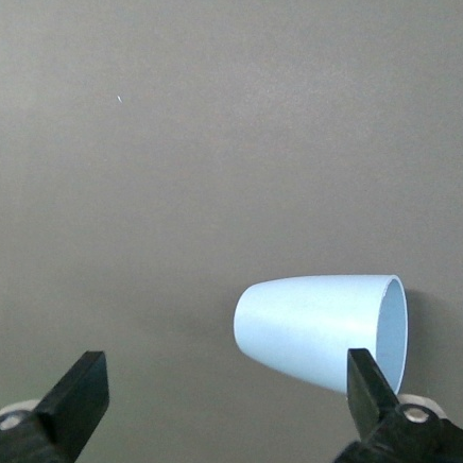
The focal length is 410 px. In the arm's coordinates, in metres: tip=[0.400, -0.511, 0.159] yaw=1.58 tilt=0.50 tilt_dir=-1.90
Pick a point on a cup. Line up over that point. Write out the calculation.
Cup: at (297, 325)
Spot straight below the gripper: (313, 332)
Error right in the image ≈ -0.011 m
Error up in the image ≈ 0.002 m
Image right, in the arm's axes = (cos(yaw), sin(yaw)) = (cos(1.58), sin(1.58)) = (-0.009, 1.000)
Image up, in the arm's axes = (-sin(yaw), cos(yaw)) = (-1.000, -0.009)
Move = error right · image right + error up · image up = -0.011 · (-0.009, 1.000) + 0.002 · (-1.000, -0.009) = (-0.002, -0.011) m
New position = tip + move = (0.400, -0.511) + (-0.002, -0.011) = (0.398, -0.522) m
Distance to move = √((-0.002)² + (-0.011)²) = 0.011 m
Lined up before the move (within 0.02 m)? 0.011 < 0.02, so yes
